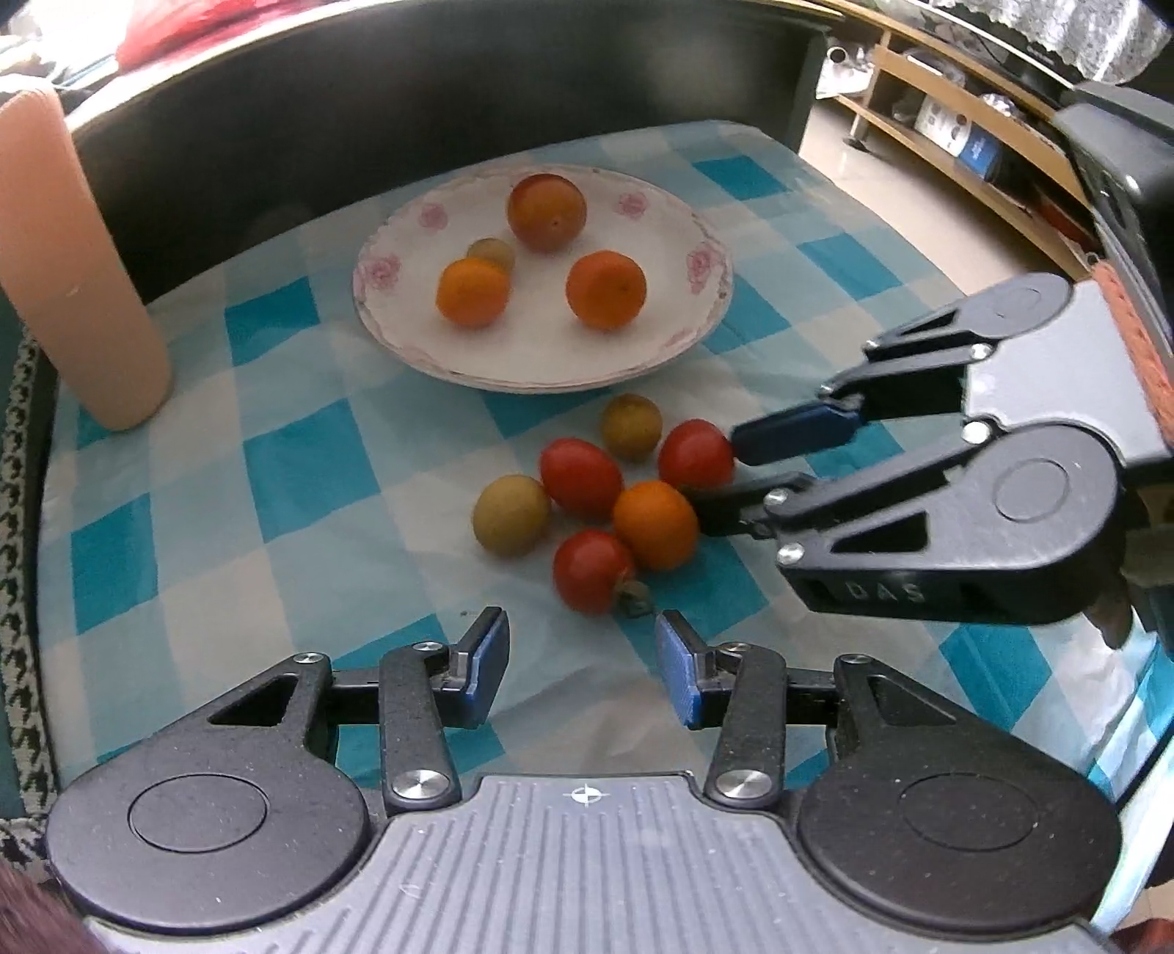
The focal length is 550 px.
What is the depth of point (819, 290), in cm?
28.6
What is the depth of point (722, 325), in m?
0.267
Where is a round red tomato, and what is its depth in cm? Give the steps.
Location: (591, 571)
Edges: (562, 601), (621, 542)
Span in the image = √((621 − 562)² + (601 − 542)²) = 83 px
Actual span ≈ 2.8 cm
Depth = focal length × actual span ÷ span in the image = 550 × 2.8 ÷ 83 = 18.6 cm
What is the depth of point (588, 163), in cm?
33.6
